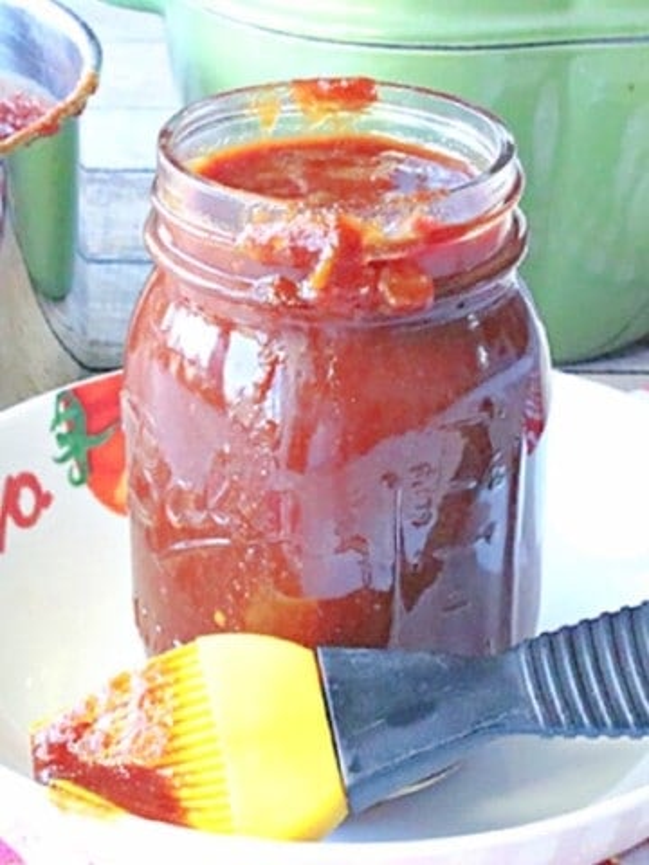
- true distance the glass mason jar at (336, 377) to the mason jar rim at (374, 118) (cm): 7.2
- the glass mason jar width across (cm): 8.2
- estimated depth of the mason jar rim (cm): 59.0
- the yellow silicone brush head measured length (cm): 5.7
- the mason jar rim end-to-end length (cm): 7.1
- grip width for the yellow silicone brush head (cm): 3.6
